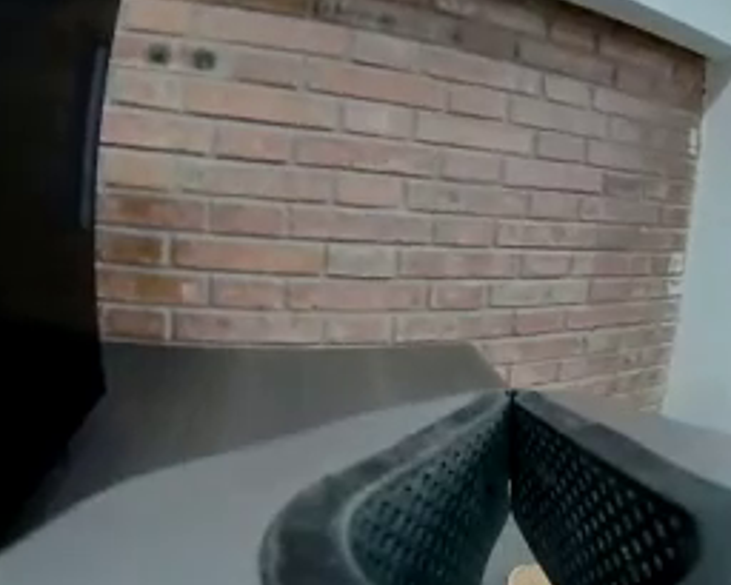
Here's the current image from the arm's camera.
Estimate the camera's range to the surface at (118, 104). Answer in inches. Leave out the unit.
24.4
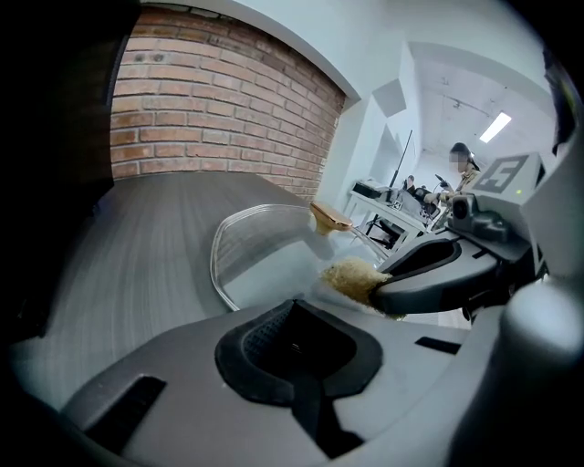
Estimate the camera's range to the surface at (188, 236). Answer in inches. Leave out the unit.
6.7
